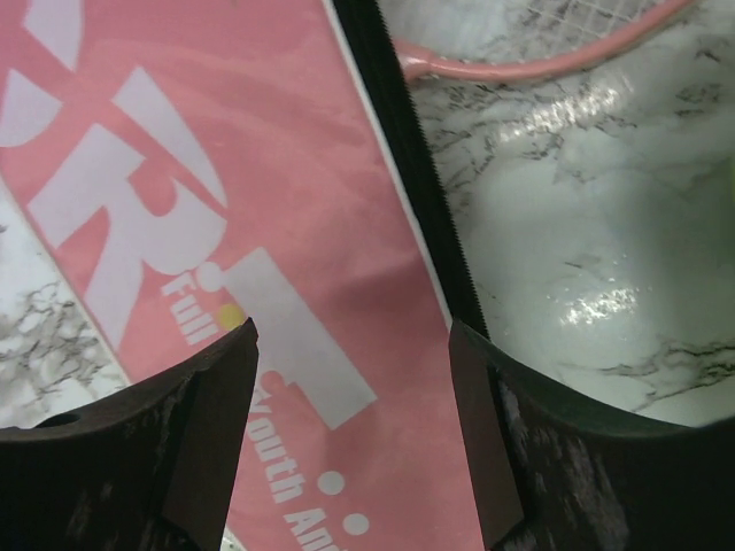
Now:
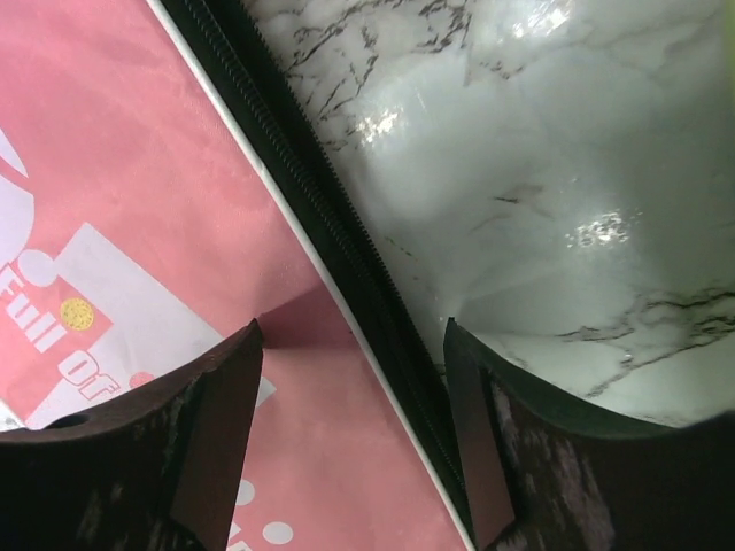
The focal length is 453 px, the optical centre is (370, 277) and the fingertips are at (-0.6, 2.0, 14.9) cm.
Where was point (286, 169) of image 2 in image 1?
[432, 224]
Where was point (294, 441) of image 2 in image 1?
[384, 443]
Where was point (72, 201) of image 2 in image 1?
[255, 230]
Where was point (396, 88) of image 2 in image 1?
[504, 179]
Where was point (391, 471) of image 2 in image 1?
[460, 475]
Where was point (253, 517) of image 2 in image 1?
[338, 507]
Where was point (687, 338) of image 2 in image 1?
[697, 378]
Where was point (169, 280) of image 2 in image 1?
[313, 301]
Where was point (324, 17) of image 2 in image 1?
[459, 125]
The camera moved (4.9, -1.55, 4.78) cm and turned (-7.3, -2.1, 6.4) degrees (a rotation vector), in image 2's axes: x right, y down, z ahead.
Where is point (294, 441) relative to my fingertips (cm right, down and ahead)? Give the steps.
Match in image 1: (384, 443)
Lens distortion: small
Corrected for the turn = (384, 443) rotated by (7.3, 2.1, -6.4) degrees = (414, 377)
Shift in x = 414 − 294 = 120 px
Pixels from centre = 414 − 370 = 44 px
Depth = (focal length × move right − pixels from centre × move ahead) ÷ shift = (453 × 4.9 − 44 × 4.78) ÷ 120 = (2219.7 − 210.32) ÷ 120 = 2009.38 ÷ 120 = 16.7 cm
Right of the camera = (x − centre x) × depth ÷ focal length = (294 − 370) × 16.7 ÷ 453 = -2.8 cm
Down from the camera = (y − centre y) × depth ÷ focal length = (441 − 277) × 16.7 ÷ 453 = 6.0 cm
From the fingertips = (right, down, depth) − fingertips = (-2.8, 6.0, 16.7) − (-0.6, 2.0, 14.9) = (-2.2, 4.0, 1.8) cm
Between the fingers? no
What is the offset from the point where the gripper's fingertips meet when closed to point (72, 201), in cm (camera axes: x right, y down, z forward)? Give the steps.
Match in image 1: (255, 230)
Lens distortion: small
Corrected for the turn = (255, 230) rotated by (7.3, 2.1, -6.4) degrees = (263, 184)
Shift in x = 263 − 72 = 191 px
Pixels from centre = 263 − 370 = -107 px
Depth = (focal length × move right − pixels from centre × move ahead) ÷ shift = (453 × 4.9 − (-107) × 4.78) ÷ 191 = (2219.7 − (-511.46)) ÷ 191 = 2731.16 ÷ 191 = 14.3 cm
Right of the camera = (x − centre x) × depth ÷ focal length = (72 − 370) × 14.3 ÷ 453 = -9.4 cm
Down from the camera = (y − centre y) × depth ÷ focal length = (201 − 277) × 14.3 ÷ 453 = -2.4 cm
From the fingertips = (right, down, depth) − fingertips = (-9.4, -2.4, 14.3) − (-0.6, 2.0, 14.9) = (-8.8, -4.4, -0.6) cm
Between the fingers? no
